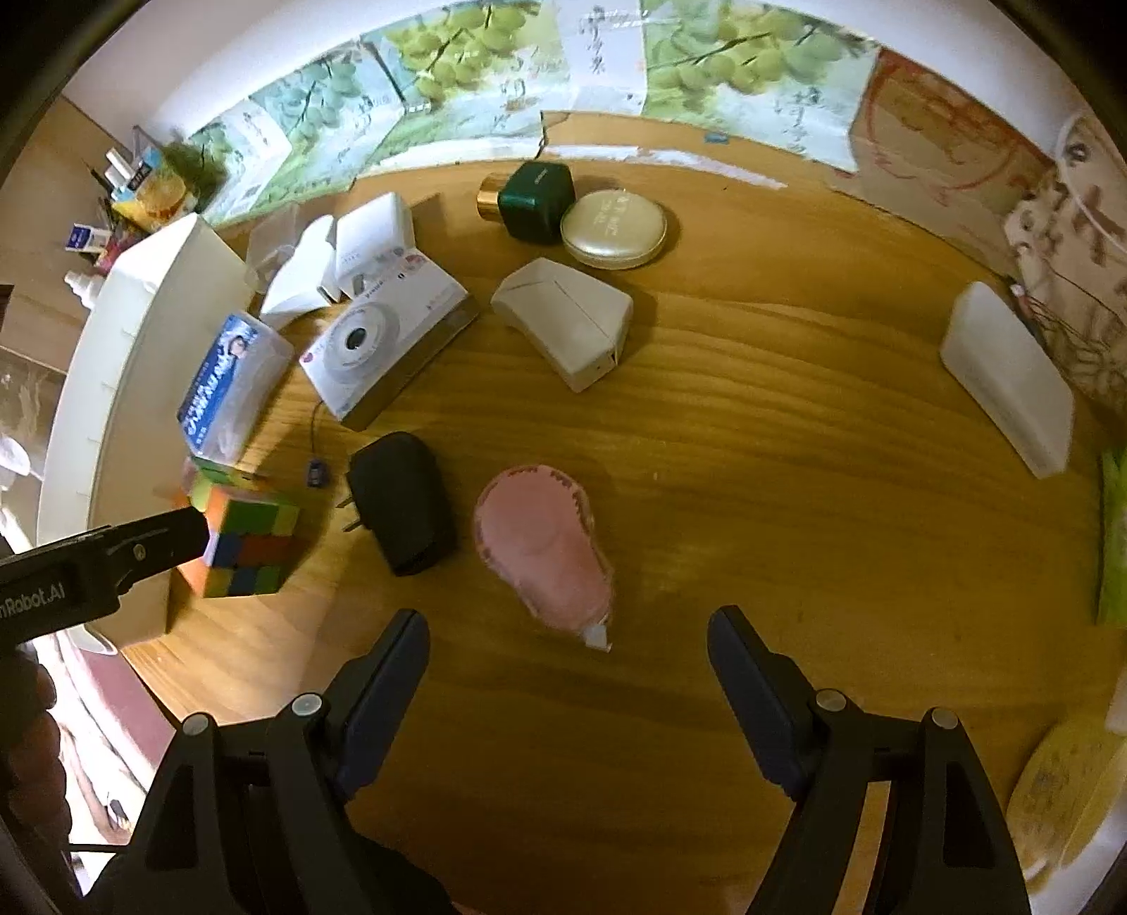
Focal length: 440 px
Query: Would pushing the round compact to the left, as seen from the camera, move it toward the cube at (244,537)?
Result: yes
Query: Which direction, left or right, is a sideways-moving arm going if it passes over the round compact before the black plug adapter?
Result: left
Query: Nudge the pink tape dispenser a little rightward in the picture: are the cube at (244,537) and the pink tape dispenser then further apart or closer together?
Result: further apart
